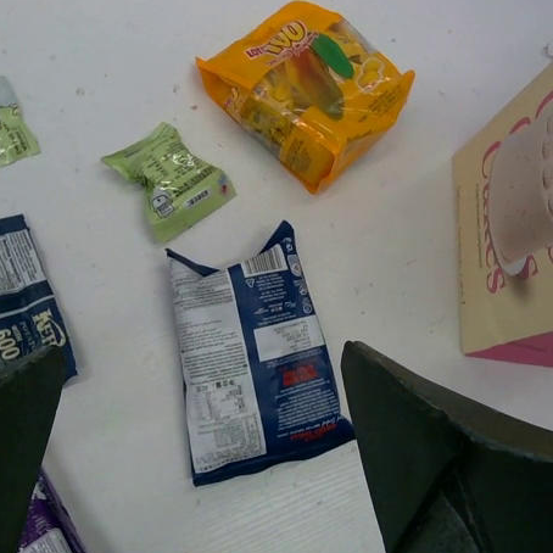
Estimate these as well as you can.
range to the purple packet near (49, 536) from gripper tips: 24.8cm.
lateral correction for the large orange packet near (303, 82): Right.
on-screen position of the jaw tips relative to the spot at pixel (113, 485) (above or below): Above.
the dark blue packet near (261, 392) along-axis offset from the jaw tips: 9.0cm.
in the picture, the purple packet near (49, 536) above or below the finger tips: Below.
